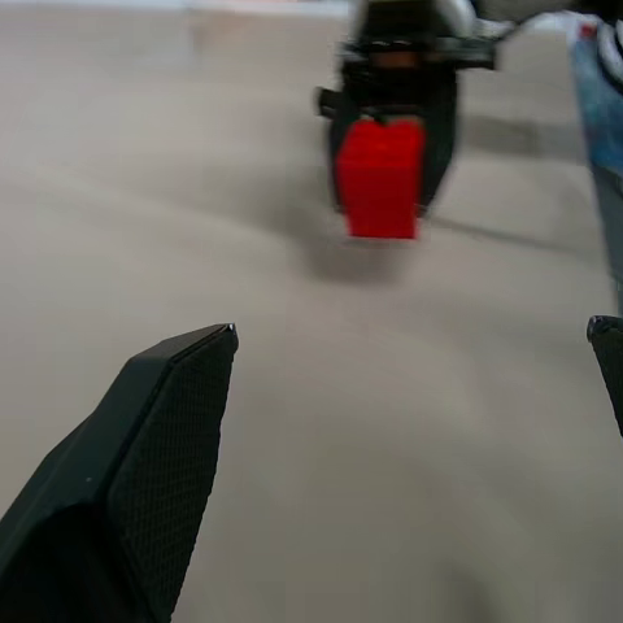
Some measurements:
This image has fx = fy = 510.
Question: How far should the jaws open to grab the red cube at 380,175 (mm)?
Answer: 31

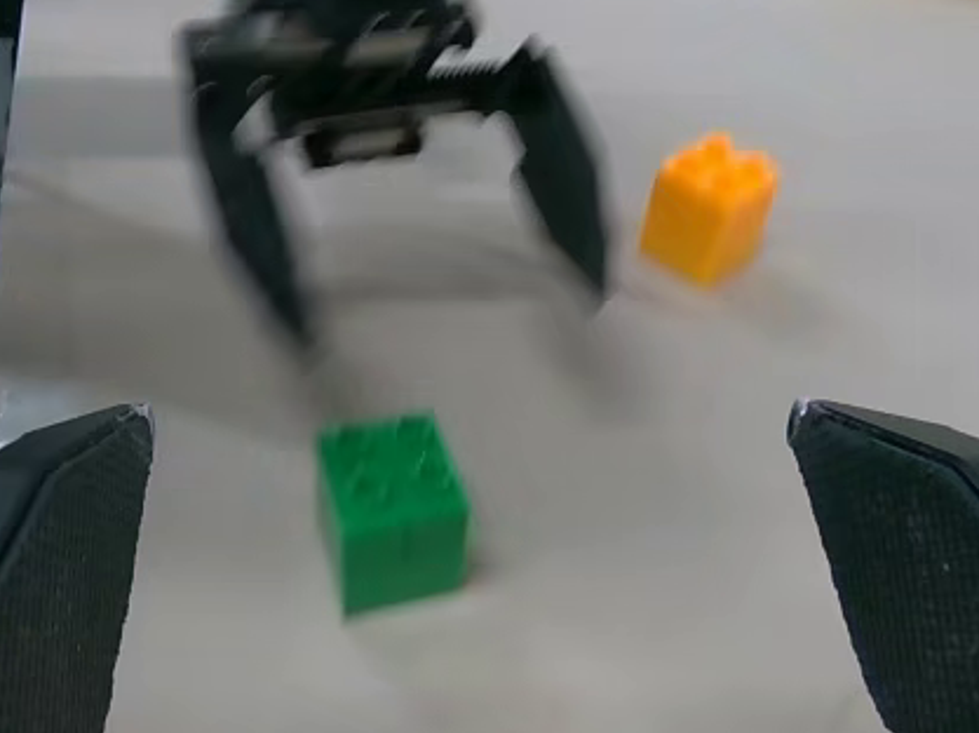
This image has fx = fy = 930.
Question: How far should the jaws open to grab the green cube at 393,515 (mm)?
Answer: 31

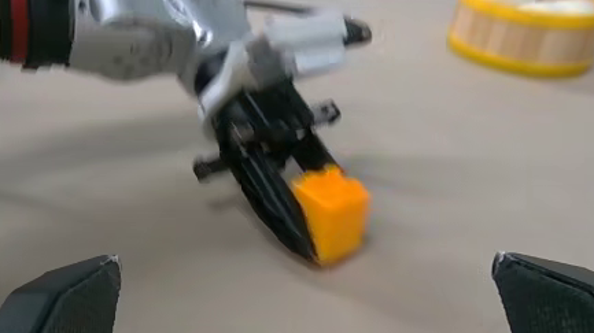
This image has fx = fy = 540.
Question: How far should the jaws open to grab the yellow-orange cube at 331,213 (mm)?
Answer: 35

